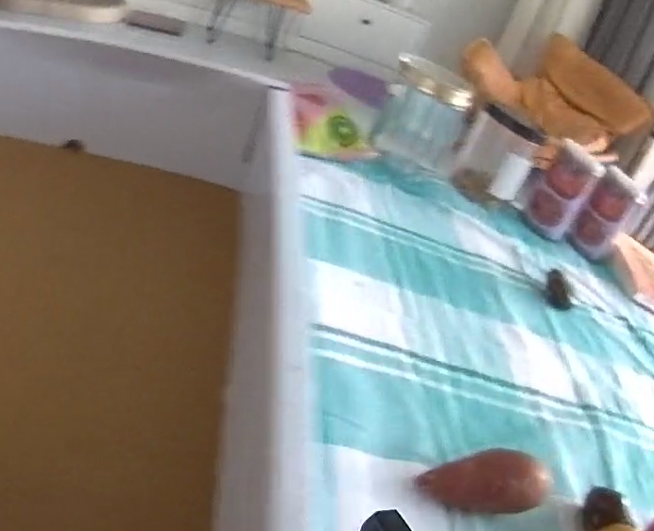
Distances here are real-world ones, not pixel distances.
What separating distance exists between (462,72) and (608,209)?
1.625 metres

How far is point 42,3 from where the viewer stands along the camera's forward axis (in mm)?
2188

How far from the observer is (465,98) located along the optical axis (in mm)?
622

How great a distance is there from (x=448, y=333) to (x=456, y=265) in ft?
0.366

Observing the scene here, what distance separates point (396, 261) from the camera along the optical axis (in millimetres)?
510

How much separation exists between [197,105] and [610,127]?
2373 mm

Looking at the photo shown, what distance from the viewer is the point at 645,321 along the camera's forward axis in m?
0.690

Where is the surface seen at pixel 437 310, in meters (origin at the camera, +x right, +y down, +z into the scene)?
(0.092, 0.034, 0.476)

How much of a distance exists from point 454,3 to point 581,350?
278.9 centimetres

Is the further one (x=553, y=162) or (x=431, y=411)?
(x=553, y=162)

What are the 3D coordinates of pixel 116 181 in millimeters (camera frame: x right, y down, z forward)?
(-157, -67, 423)

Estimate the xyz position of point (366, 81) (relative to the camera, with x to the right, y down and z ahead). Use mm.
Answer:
(231, -910, 2821)

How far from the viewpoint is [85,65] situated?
1.328 ft

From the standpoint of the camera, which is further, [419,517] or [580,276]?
[580,276]

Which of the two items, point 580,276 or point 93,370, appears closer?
point 93,370

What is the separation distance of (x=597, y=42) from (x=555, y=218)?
2.455 metres

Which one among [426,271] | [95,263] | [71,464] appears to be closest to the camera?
[71,464]

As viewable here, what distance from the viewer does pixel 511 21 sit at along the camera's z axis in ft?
9.148

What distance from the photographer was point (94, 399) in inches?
10.52

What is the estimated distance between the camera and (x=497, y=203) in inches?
27.81

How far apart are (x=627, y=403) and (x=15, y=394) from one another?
527 mm

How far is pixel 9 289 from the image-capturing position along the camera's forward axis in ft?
0.975

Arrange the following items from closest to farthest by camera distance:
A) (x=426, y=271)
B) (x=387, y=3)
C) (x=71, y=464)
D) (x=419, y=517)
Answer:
(x=71, y=464) < (x=419, y=517) < (x=426, y=271) < (x=387, y=3)
